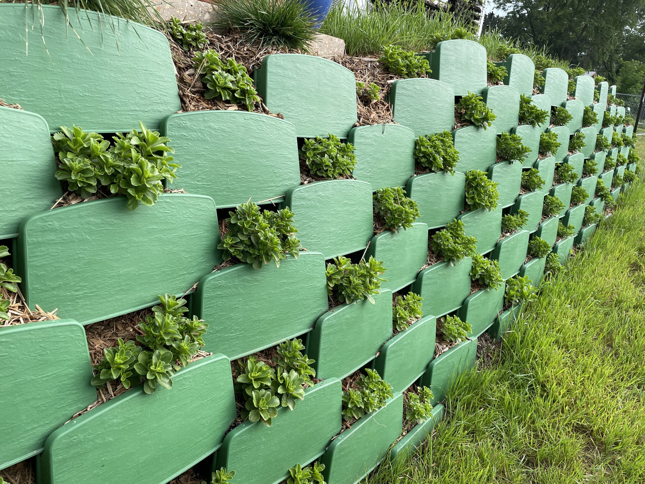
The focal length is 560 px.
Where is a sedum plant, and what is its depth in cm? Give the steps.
Pixel: (259, 235)
Edge pixels: (223, 235), (299, 241)
Size in the image = √((299 − 223)² + (241 − 235)²) = 76 px
Real size ≈ 15.7 cm
Distance = focal length × real size / size in the image = 560 × 15.7 / 76 = 115.7 cm
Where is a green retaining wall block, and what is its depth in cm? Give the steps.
Pixel: (115, 253)
Edge pixels: (17, 273), (218, 234)
Size in the image = √((218 − 17)² + (273 − 234)²) = 205 px
Real size ≈ 35.6 cm
Distance = focal length × real size / size in the image = 560 × 35.6 / 205 = 97.2 cm
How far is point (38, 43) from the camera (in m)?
0.905
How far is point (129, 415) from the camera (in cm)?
98.1
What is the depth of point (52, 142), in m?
0.921
